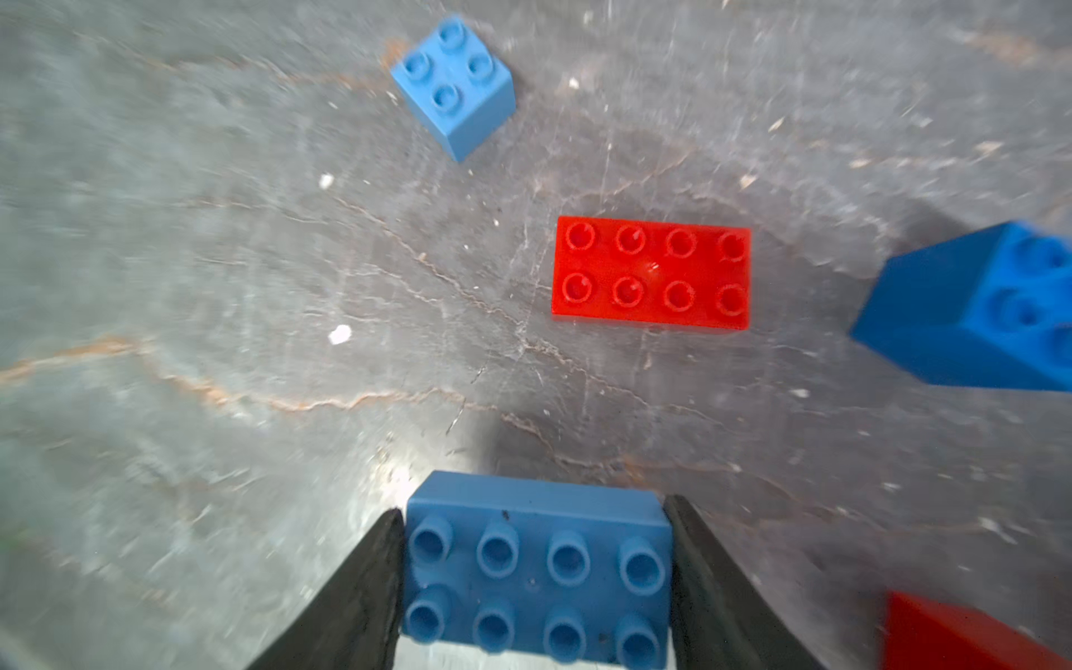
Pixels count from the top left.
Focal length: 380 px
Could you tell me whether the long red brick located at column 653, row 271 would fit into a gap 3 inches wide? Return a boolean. true
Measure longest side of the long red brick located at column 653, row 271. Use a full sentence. Taking its longest dimension, the long red brick located at column 653, row 271 measures about 2.6 inches.
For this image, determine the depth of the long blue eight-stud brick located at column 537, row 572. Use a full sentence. In camera coordinates, the long blue eight-stud brick located at column 537, row 572 has a depth of 3.6 inches.
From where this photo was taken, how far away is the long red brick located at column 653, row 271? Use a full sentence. The camera sees the long red brick located at column 653, row 271 at a depth of 4.9 inches.
